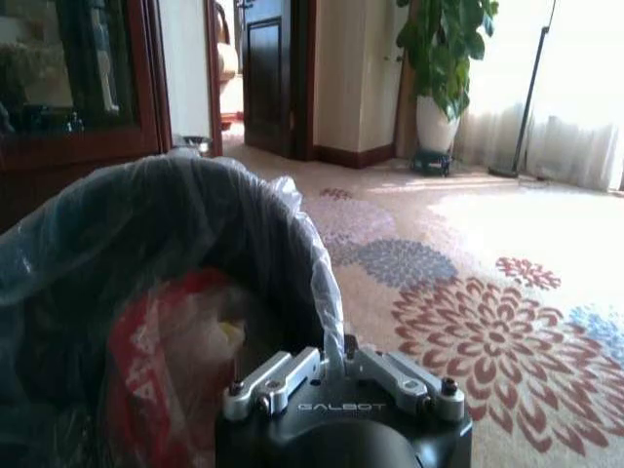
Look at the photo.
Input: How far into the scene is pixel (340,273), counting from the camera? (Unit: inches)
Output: I'd estimate 43.8 inches.
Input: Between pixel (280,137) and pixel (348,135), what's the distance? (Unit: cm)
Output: roughly 58.3 centimeters
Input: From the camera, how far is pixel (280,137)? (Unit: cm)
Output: It's 262.7 centimeters away.
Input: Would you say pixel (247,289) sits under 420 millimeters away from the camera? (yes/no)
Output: yes
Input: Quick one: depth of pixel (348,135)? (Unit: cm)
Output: 241.0 centimeters or so.
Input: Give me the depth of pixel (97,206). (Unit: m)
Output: Roughly 0.216 meters from the viewpoint.
